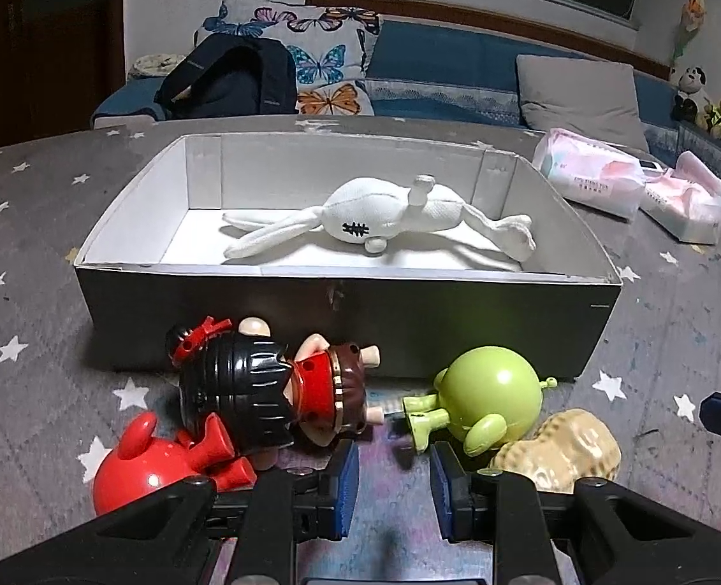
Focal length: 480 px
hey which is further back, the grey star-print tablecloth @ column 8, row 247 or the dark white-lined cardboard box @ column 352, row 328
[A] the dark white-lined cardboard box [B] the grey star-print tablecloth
B
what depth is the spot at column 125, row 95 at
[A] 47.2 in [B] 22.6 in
A
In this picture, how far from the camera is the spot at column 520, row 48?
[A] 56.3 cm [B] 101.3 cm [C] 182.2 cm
C
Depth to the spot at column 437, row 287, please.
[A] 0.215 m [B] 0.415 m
A
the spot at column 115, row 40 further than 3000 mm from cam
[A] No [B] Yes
A
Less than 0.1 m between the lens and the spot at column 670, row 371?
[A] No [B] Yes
A
